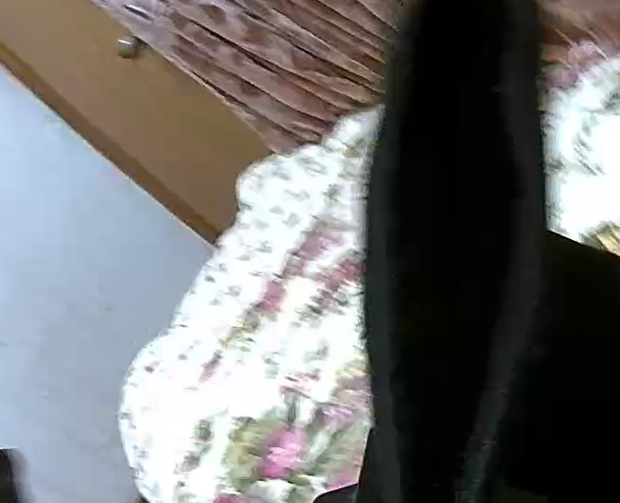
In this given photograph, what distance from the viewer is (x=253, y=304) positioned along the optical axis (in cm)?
72.6

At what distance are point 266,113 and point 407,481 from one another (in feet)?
3.020

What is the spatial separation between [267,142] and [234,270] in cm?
28.1

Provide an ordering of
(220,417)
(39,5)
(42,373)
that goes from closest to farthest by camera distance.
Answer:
1. (220,417)
2. (39,5)
3. (42,373)

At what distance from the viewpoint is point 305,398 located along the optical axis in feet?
1.622

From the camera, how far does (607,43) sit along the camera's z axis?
0.472 meters

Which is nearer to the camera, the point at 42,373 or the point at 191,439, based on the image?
the point at 191,439

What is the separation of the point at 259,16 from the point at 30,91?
4.452 feet

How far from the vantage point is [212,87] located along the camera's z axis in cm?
95.5

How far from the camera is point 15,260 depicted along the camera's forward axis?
167.7 cm

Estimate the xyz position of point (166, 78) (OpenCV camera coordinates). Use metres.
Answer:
(-0.370, -0.427, 1.337)

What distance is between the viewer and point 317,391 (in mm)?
488

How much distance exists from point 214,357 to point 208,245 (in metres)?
1.319

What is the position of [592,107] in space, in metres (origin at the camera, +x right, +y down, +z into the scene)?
(0.234, -0.128, 0.426)

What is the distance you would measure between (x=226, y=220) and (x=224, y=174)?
0.794 ft

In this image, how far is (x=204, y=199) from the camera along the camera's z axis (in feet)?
6.035

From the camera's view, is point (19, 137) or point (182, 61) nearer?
point (182, 61)

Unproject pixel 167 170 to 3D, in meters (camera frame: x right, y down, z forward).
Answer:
(-0.466, -0.262, 1.788)

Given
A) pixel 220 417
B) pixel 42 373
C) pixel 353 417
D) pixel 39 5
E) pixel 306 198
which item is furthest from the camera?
pixel 42 373

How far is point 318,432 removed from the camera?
442mm

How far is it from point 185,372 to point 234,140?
84.9 cm

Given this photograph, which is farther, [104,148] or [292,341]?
[104,148]

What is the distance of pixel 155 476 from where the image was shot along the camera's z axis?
0.634 meters
